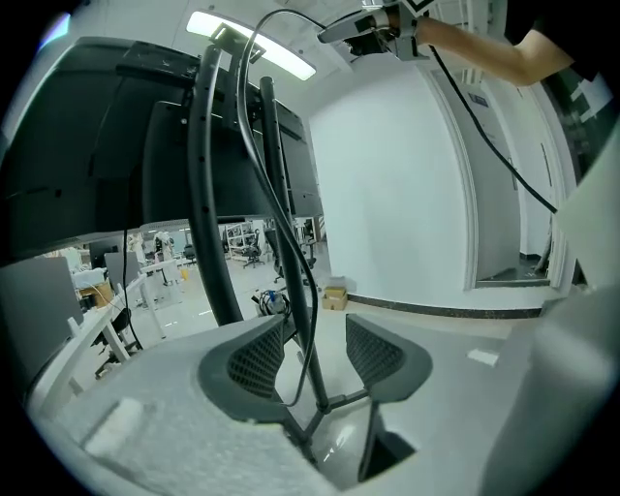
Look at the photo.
Relative to point (393, 294), point (251, 267) is further back by 264.2 centimetres.
The camera sees point (217, 222) at a depth of 22.3 centimetres.
Comparing point (296, 133) with point (428, 320), the nearer to the camera is point (296, 133).
Relative to the camera, point (270, 306) sits at a depth of 43.4 centimetres.
The estimated depth of point (337, 328) from the camera is 119.4 centimetres.
From point (251, 267) to point (393, 294) it is 362.6 centimetres.
